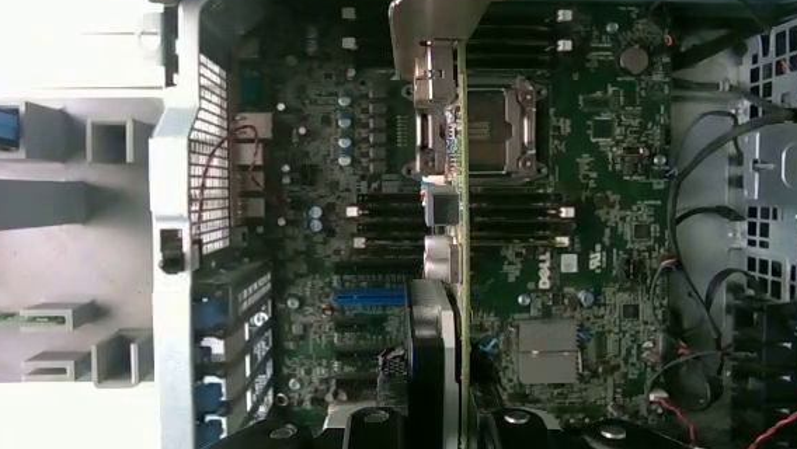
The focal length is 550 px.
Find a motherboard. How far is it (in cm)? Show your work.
Pixel: (563, 150)
Edges: (239, 210), (663, 203)
Size in the image = sqrt((663 - 239)^2 + (210 - 203)^2) = 424 px
Actual size ≈ 30.0 cm
Distance = focal length * actual size / size in the image = 550 * 30.0 / 424 = 38.9 cm
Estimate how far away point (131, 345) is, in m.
0.367
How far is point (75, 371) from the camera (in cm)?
37.8
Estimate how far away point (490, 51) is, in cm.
38.8
